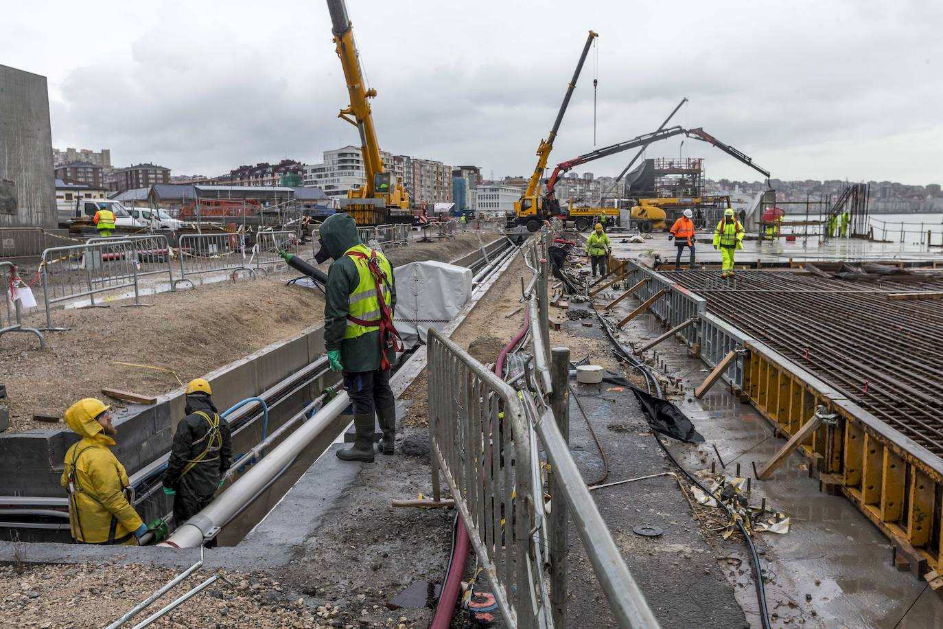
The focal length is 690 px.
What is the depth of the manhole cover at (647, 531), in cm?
451.6
